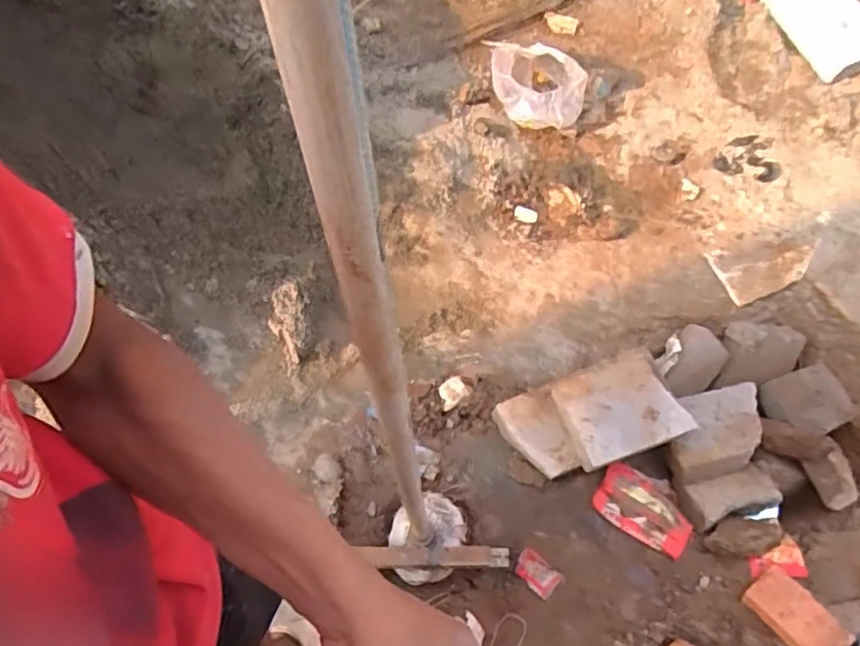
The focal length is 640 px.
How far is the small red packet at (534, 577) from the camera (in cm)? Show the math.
Endpoints: (516, 555), (555, 590)
Actual size ~ 11.5 cm
Size in the image = sqrt((555 - 516)**2 + (590 - 555)**2) = 52 px
Distance from the camera = focal length * actual size / size in the image = 640 * 11.5 / 52 = 141.5 cm
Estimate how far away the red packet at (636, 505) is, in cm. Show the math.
Endpoints: (598, 486), (693, 534)
Actual size ~ 24.6 cm
Size in the image = sqrt((693 - 598)**2 + (534 - 486)**2) = 106 px
Distance from the camera = focal length * actual size / size in the image = 640 * 24.6 / 106 = 148.5 cm
